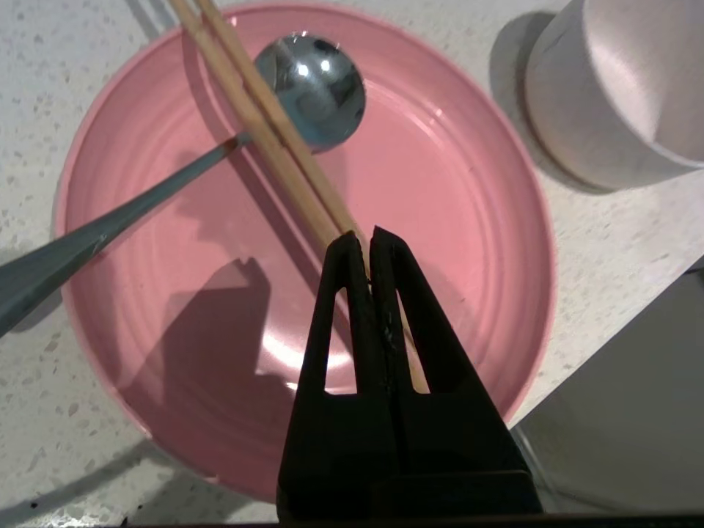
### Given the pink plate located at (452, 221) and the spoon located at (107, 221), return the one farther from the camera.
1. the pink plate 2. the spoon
1

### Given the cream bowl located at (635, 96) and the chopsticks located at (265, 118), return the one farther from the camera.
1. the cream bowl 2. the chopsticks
1

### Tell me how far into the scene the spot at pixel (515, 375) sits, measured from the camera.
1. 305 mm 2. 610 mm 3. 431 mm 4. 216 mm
4

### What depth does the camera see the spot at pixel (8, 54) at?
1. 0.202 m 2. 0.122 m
1

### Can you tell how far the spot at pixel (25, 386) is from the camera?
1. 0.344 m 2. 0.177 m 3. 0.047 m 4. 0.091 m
2

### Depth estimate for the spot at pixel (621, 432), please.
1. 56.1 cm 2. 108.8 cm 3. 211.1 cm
1

